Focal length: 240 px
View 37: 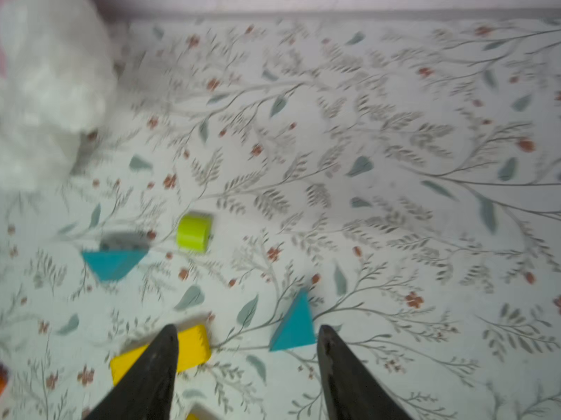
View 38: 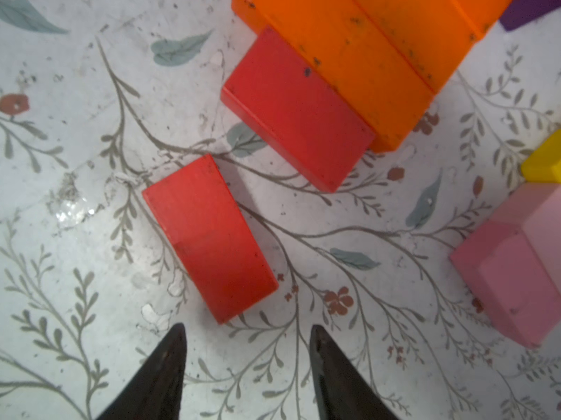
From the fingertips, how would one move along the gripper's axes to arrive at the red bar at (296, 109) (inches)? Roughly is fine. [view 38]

1 to the right, then 3 up, then 1 forward

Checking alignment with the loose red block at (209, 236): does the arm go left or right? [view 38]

left

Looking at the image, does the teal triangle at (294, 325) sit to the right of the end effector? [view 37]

yes

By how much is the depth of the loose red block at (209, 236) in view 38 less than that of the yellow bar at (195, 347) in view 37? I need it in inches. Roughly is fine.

5

